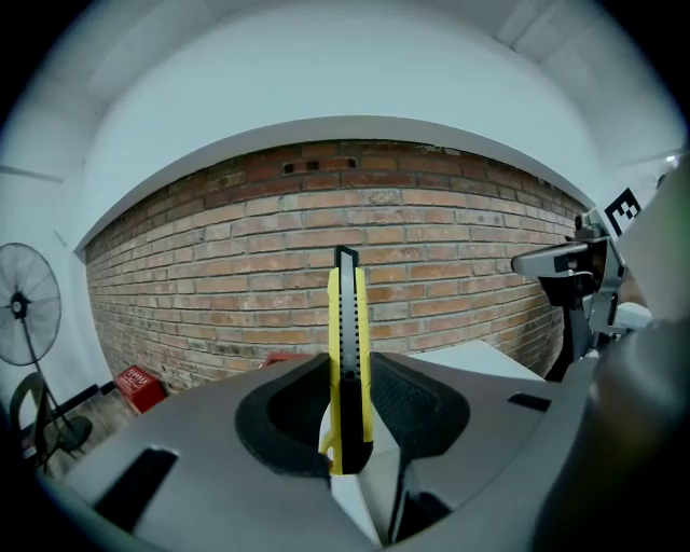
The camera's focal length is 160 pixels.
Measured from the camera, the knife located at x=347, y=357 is 0.099 m away.
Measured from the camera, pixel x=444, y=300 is 0.471 m away.
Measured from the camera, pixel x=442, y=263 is 0.462 m away.
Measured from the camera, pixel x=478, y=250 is 0.459 m away.
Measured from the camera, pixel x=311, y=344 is 0.473 m away.
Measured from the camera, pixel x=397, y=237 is 0.454 m away.
